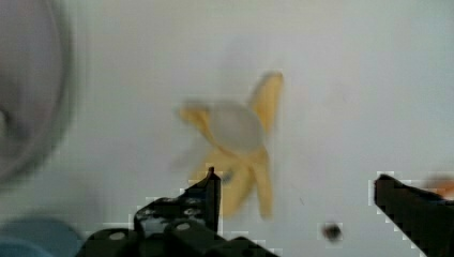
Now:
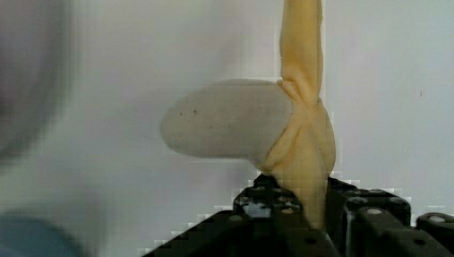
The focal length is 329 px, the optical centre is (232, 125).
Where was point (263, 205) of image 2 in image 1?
on the gripper
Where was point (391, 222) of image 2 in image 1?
on the gripper
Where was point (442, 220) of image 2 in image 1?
on the gripper
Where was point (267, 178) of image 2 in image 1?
on the gripper
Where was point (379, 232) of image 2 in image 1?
on the gripper
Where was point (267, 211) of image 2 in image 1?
on the gripper
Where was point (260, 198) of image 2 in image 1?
on the gripper
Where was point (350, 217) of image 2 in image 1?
on the gripper
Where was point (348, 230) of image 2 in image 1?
on the gripper
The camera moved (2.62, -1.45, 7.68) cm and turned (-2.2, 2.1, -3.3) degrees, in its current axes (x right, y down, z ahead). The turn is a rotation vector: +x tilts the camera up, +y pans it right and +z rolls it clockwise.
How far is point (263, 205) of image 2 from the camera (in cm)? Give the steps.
In image 1: it moves with the camera, so can't triangulate
Estimated depth ~ 11.9 cm
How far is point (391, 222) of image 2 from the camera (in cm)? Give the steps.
In image 1: it moves with the camera, so can't triangulate
Estimated depth ~ 10.7 cm
